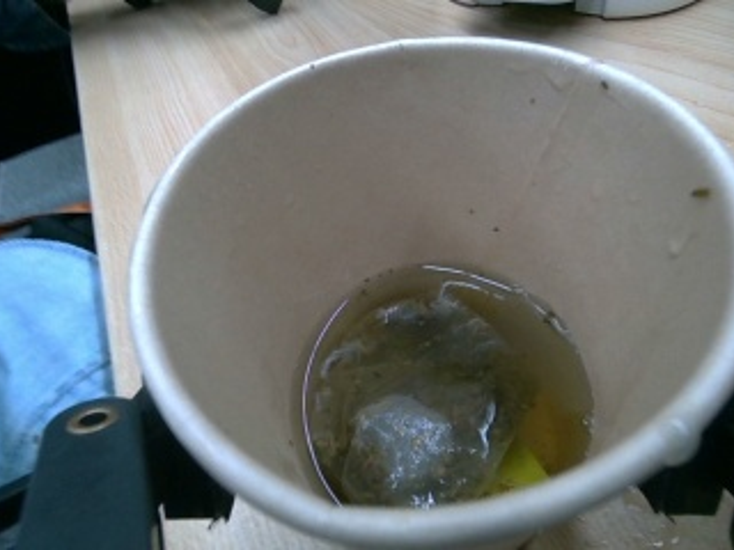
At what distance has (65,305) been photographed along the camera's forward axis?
250 mm

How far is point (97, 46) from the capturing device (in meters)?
0.353

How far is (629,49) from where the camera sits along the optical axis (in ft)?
0.752

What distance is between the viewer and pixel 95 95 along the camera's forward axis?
298mm

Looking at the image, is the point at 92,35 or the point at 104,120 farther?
the point at 92,35

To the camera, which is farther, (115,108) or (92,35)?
(92,35)

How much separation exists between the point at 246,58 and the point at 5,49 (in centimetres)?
23.8

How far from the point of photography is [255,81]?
0.273m

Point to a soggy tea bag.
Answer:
[420,406]

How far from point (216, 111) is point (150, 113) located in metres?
0.040

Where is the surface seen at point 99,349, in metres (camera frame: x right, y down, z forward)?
(-0.121, 0.034, 0.228)

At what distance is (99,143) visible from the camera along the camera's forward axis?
0.257 metres

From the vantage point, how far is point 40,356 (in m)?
0.221

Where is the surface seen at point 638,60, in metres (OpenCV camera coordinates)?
(0.123, -0.097, 0.221)

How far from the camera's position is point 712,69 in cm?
20.7

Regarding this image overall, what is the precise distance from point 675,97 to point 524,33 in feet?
0.296

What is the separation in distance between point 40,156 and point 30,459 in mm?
1756

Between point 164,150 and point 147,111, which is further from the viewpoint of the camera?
point 147,111
